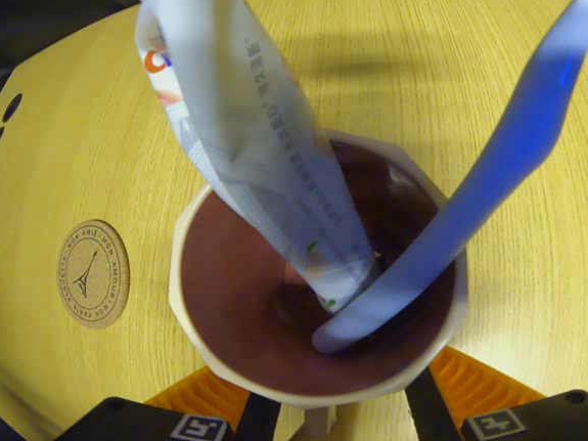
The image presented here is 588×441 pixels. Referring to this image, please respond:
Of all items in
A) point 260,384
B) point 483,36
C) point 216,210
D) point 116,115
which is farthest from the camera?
point 116,115

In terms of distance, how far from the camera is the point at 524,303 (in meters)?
0.14

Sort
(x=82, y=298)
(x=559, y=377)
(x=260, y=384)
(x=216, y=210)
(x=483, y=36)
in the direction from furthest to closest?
1. (x=82, y=298)
2. (x=483, y=36)
3. (x=559, y=377)
4. (x=216, y=210)
5. (x=260, y=384)

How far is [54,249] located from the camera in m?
0.23

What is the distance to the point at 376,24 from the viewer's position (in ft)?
0.64

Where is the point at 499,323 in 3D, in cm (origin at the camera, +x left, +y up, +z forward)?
(-10.6, -6.5, 14.1)

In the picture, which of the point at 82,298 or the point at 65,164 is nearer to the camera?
the point at 82,298

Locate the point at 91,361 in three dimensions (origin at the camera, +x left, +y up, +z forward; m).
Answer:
(0.165, -0.129, 0.201)

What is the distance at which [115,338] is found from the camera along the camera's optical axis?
0.653 feet

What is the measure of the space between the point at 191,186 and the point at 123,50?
0.22 meters

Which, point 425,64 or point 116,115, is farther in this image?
point 116,115

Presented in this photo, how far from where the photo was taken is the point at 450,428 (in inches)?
2.50

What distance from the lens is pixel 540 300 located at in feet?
0.45

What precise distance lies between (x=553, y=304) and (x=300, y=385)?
14.9cm

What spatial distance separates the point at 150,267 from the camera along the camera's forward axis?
20.1 centimetres

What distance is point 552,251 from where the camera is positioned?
0.457 ft

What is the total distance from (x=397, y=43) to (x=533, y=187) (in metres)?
0.14

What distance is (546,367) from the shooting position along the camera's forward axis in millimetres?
126

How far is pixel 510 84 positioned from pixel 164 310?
280 mm

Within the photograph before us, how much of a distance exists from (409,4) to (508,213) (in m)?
0.20

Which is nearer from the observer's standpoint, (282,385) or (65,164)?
(282,385)

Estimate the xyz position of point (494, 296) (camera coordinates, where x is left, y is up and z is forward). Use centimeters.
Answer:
(-10.3, -4.8, 14.5)

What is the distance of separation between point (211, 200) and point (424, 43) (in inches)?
7.61
